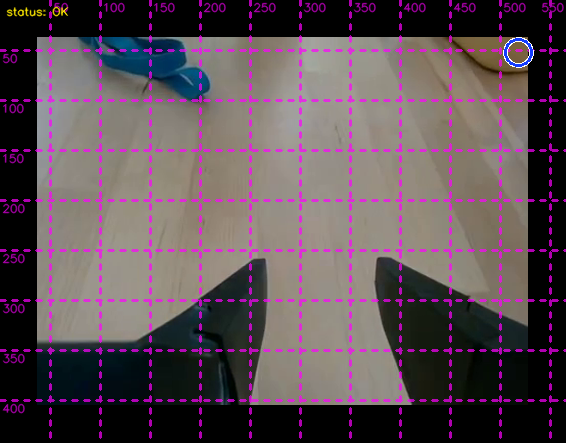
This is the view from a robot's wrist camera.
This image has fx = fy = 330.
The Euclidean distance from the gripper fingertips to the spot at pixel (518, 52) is 377 mm.
